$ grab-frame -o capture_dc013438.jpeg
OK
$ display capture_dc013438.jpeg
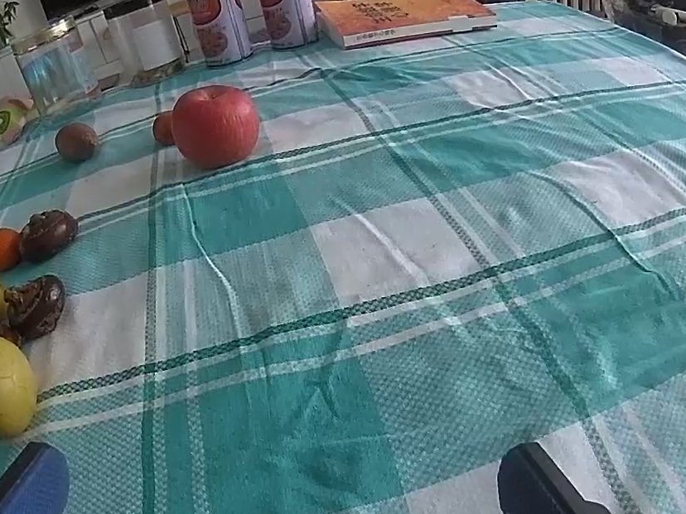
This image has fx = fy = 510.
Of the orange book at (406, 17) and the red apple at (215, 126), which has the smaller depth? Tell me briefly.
The closer one is the red apple.
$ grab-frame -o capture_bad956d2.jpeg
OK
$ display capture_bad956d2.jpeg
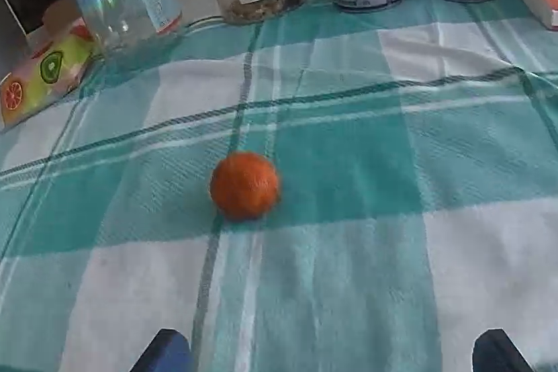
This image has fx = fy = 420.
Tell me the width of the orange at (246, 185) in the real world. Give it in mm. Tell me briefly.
About 33 mm.
